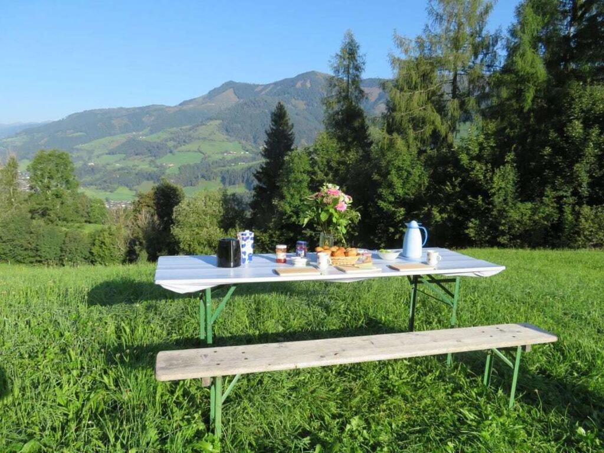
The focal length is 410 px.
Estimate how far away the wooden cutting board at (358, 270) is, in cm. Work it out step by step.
Endpoints: (338, 270), (381, 270)
Actual span: about 30.9 cm
Apparent span = 381 - 338 = 43 px
Depth = focal length * actual span / apparent span = 410 * 30.9 / 43 = 294.6 cm
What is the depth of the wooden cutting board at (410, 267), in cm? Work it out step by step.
Endpoints: (389, 268), (432, 266)
Actual span: about 31.7 cm
Apparent span = sqrt((432 - 389)^2 + (268 - 266)^2) = 43 px
Depth = focal length * actual span / apparent span = 410 * 31.7 / 43 = 302.3 cm
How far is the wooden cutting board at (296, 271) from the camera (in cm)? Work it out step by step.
Endpoints: (274, 272), (318, 269)
Actual span: about 29.9 cm
Apparent span = sqrt((318 - 274)^2 + (272 - 269)^2) = 44 px
Depth = focal length * actual span / apparent span = 410 * 29.9 / 44 = 278.6 cm
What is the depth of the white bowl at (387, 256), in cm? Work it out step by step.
Endpoints: (378, 255), (399, 255)
Actual span: about 17.0 cm
Apparent span = 399 - 378 = 21 px
Depth = focal length * actual span / apparent span = 410 * 17.0 / 21 = 331.9 cm
